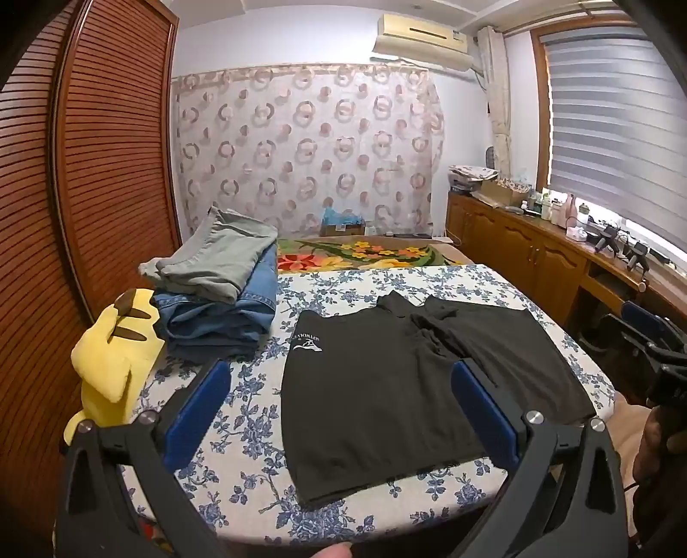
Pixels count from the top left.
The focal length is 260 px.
- Find the depth of point (x=356, y=167). I need it in cm. Round it. Don't use digits.
- Two hundred three centimetres
- Point (x=430, y=474) and point (x=484, y=387): which one is nearer to the camera?
- Point (x=484, y=387)
- camera to point (x=356, y=105) distance pls
I need it in cm. Round it. Don't use digits.
- One hundred seventy-seven centimetres
- dist point (x=484, y=387) to point (x=540, y=196)? I need it in cm. Round it. Don't use digits.
- Two hundred twelve centimetres
